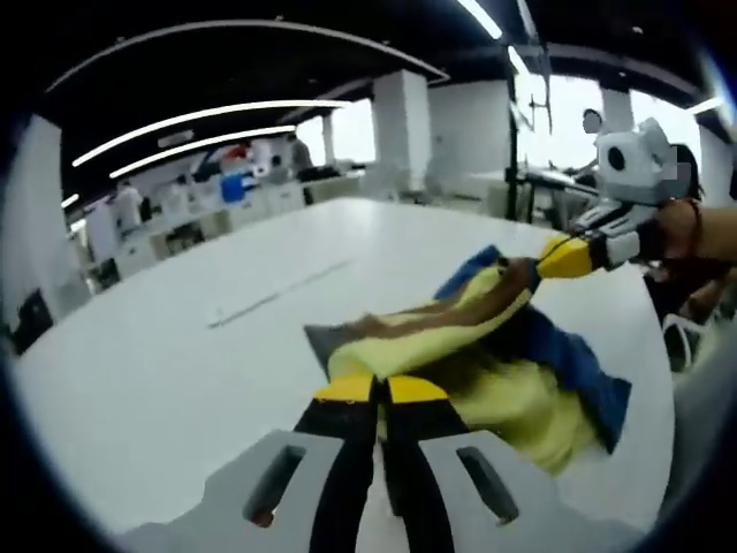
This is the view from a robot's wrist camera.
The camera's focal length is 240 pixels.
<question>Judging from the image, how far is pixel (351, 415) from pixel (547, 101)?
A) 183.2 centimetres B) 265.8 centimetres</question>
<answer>A) 183.2 centimetres</answer>
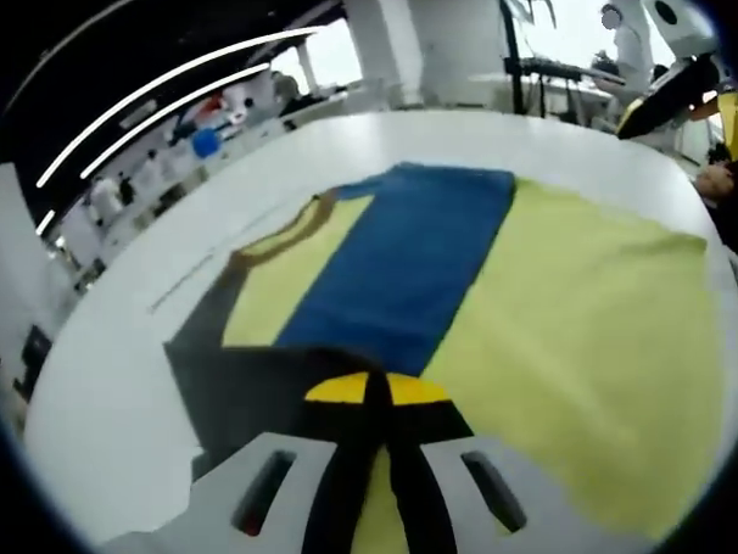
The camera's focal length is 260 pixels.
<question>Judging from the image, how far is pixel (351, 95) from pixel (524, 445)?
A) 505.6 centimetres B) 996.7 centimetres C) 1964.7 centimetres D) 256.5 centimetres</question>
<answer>D) 256.5 centimetres</answer>
